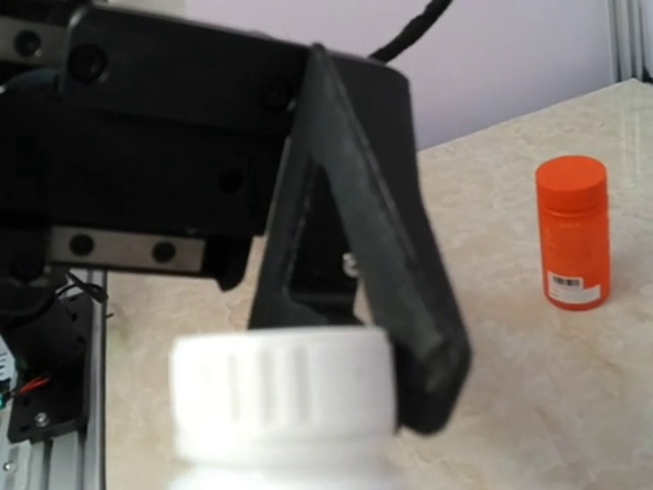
more distant of the orange bottle seen at (x=573, y=230) / the white-capped bottle seen at (x=281, y=401): the orange bottle
the orange bottle seen at (x=573, y=230) grip opening: 0.051m
